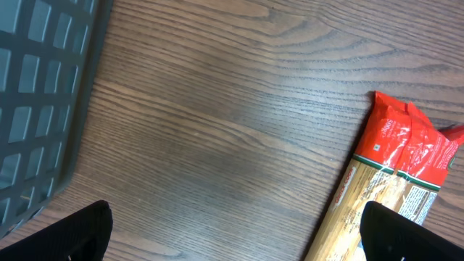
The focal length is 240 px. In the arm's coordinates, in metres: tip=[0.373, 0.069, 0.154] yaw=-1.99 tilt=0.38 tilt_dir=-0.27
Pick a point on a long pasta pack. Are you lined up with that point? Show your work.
Long pasta pack: at (403, 156)
Going straight down, the gripper lands at: (241, 150)
Error right in the picture ≈ 0.151 m
Error up in the picture ≈ 0.002 m
Picture right, in the arm's axes = (cos(yaw), sin(yaw)) = (cos(-1.99), sin(-1.99)) = (-0.407, -0.913)
Picture up, in the arm's axes = (-sin(yaw), cos(yaw)) = (0.913, -0.407)
Move = error right × picture right + error up × picture up = 0.151 × (-0.407, -0.913) + 0.002 × (0.913, -0.407) = (-0.060, -0.139) m
Target = tip + move = (0.373, 0.069) + (-0.060, -0.139) = (0.313, -0.070) m
Length of the move = √((-0.060)² + (-0.139)²) = 0.151 m
Lined up (within 0.02 m)? 0.151 ≥ 0.02, so no
